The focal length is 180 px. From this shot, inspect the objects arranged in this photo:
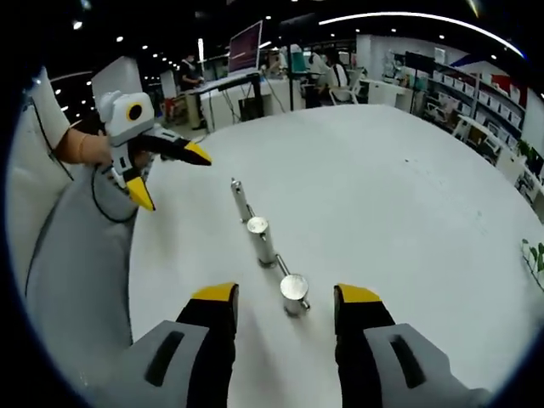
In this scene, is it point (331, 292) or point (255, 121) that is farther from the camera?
point (255, 121)

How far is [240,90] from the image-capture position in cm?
165.8

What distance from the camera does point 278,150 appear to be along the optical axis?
39.6 centimetres

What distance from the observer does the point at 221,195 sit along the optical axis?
0.979 ft

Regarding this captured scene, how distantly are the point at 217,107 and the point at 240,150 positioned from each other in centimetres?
169.9

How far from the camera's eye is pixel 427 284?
0.486 feet

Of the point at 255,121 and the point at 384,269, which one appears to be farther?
the point at 255,121

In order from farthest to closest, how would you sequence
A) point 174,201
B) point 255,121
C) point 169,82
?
point 169,82 > point 255,121 > point 174,201

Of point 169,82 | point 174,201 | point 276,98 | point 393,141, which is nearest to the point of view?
point 174,201

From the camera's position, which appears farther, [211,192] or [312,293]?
[211,192]

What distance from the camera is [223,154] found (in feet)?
1.364

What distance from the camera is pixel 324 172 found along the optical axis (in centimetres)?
31.9

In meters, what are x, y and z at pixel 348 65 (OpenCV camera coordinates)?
(2.167, -4.573, 4.124)

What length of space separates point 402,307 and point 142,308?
0.311 meters

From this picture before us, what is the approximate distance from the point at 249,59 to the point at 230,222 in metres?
0.705

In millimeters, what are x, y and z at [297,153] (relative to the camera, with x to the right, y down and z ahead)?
(36, -118, 379)

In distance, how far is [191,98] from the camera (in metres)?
2.721

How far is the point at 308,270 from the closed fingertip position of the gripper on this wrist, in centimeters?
6.9

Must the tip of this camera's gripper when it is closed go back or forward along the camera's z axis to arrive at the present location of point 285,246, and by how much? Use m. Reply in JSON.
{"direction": "forward", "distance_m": 0.091}

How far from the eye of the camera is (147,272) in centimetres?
19.3

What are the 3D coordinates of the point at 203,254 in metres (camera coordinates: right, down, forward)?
(-0.101, 0.061, 0.214)

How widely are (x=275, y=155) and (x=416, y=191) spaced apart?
300 mm

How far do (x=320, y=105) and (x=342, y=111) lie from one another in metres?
1.795

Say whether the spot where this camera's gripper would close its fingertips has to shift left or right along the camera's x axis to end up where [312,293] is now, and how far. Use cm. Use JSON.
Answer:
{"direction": "right", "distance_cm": 2.8}

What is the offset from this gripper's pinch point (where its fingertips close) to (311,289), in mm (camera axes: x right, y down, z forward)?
(28, 24, 48)

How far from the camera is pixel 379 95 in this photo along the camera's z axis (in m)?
2.454

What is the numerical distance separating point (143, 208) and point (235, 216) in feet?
0.743
